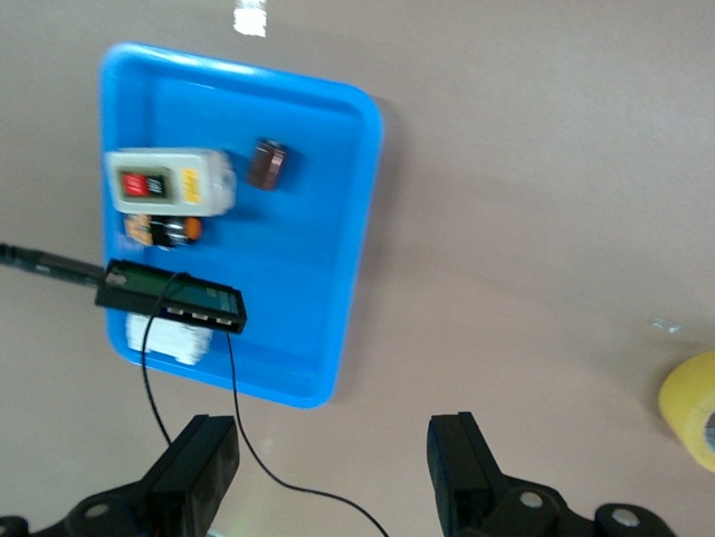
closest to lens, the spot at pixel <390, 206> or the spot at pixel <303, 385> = spot at pixel <390, 206>
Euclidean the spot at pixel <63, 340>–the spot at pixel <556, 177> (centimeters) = 59
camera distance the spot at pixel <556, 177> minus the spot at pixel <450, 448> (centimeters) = 24
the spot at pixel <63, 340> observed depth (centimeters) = 54
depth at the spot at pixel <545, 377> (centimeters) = 45
